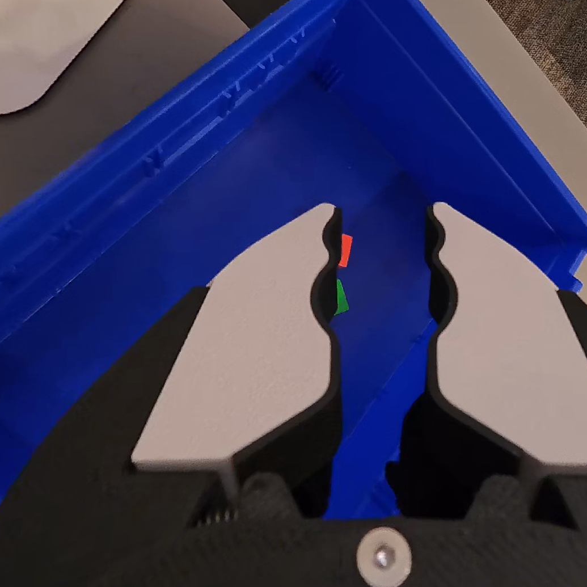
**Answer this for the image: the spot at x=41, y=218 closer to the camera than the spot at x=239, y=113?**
yes

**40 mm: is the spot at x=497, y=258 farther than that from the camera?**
yes

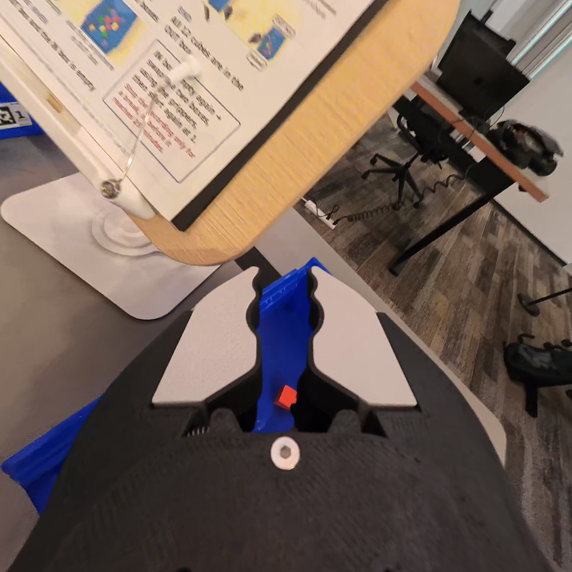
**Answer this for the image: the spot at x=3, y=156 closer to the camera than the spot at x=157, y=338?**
no

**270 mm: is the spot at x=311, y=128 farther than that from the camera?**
no

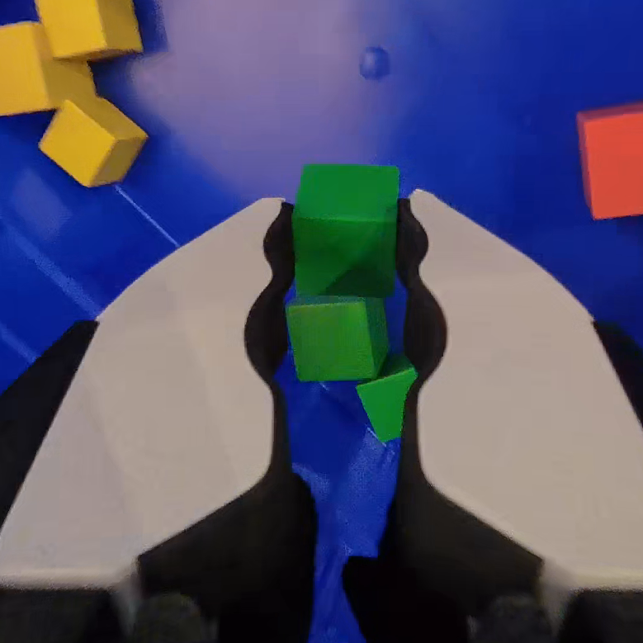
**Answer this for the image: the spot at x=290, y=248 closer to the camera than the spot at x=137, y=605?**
no

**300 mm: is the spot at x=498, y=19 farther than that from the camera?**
no

